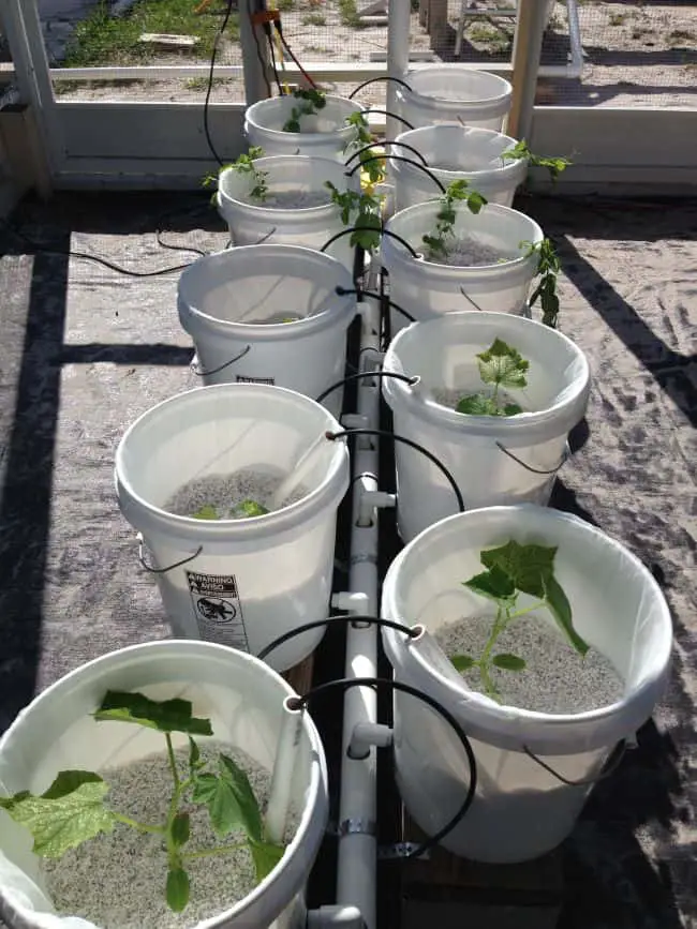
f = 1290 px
The spot at (551, 778): more than 8 feet from the lens or not? Yes or no?
no
Camera-to-bucket rim located at (480, 701) range, in feet?
4.3 feet
Please report the distance between the lens and the seedling located at (506, 593). (in feet)
4.7 feet
